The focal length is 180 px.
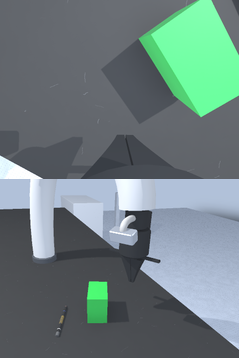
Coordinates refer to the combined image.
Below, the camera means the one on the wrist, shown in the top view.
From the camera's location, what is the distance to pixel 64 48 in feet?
0.674

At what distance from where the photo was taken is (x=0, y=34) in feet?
0.652

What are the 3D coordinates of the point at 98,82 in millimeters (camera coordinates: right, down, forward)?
(-26, -8, 216)

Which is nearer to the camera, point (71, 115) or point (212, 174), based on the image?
point (71, 115)

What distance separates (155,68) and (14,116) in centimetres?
18.9

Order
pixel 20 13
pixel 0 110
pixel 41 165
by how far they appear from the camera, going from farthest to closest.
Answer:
pixel 41 165, pixel 0 110, pixel 20 13

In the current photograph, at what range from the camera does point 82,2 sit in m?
0.195

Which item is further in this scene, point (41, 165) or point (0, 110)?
point (41, 165)

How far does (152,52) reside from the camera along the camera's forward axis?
7.10 inches

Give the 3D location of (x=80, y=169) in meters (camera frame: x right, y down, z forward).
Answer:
(-0.056, 0.115, 0.245)

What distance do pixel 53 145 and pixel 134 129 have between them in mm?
113

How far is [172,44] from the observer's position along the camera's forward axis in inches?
5.53

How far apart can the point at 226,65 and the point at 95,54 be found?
13.0 centimetres

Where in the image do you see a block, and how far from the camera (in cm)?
(197, 57), 14.4 cm

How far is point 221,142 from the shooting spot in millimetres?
241

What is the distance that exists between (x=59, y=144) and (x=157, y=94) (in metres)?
0.146

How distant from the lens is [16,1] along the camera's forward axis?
0.629ft

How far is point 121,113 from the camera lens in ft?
0.744
